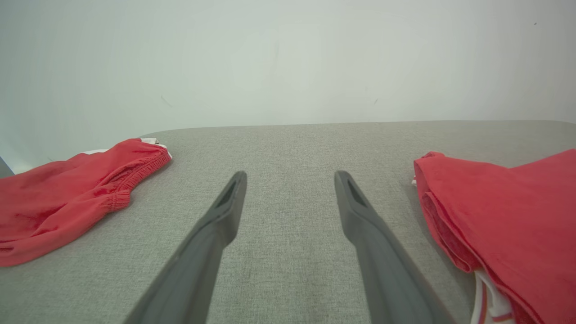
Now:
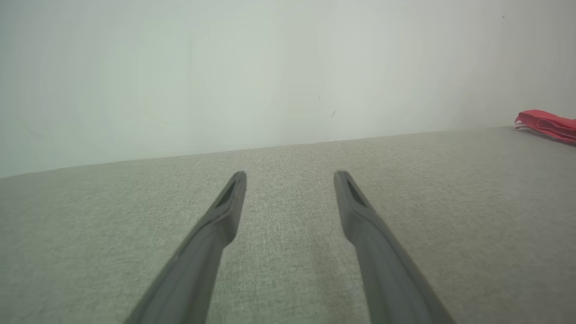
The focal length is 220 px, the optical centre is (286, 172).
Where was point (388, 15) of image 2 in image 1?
[429, 26]
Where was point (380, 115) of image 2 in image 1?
[416, 106]
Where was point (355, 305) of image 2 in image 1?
[376, 184]
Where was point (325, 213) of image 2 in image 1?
[366, 155]
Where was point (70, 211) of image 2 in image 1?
[230, 146]
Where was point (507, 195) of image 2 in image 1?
[478, 157]
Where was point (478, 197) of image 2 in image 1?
[458, 156]
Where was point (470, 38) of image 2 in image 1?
[502, 44]
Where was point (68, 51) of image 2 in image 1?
[198, 51]
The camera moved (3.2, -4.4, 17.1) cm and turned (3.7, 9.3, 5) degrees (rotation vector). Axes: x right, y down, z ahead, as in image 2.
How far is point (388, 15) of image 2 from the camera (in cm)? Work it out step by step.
In image 1: (429, 26)
Lens distortion: too large to triangulate
Depth ≈ 39.9 cm
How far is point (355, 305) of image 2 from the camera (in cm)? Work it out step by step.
In image 1: (376, 184)
Lens distortion: small
Without the rotation = (376, 184) rotated by (-3.7, -9.3, -5) degrees = (338, 191)
Parallax in y = 191 - 305 = -114 px
Pixels from centre = 191 - 172 = 19 px
Depth = (focal length * move down - pixels from centre * move ahead) / parallax = (220 * (-4.4) - 19 * 17.1) / (-114) = (-968 - 324.9) / (-114) = -1292.9 / (-114) = 11.3 cm
